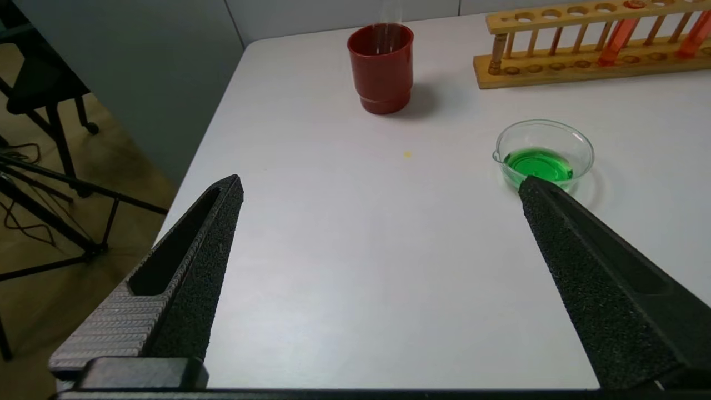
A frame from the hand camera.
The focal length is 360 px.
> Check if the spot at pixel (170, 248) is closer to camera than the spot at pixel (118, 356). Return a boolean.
False
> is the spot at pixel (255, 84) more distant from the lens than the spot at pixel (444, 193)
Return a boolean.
True
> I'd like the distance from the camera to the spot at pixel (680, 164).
The estimated depth of the spot at pixel (680, 164) from the camera is 365 mm.
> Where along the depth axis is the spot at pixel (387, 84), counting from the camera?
From the lens, the spot at pixel (387, 84) is about 446 mm away.
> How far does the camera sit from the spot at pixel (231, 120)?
Seen from the camera, the spot at pixel (231, 120) lies at a depth of 521 mm.
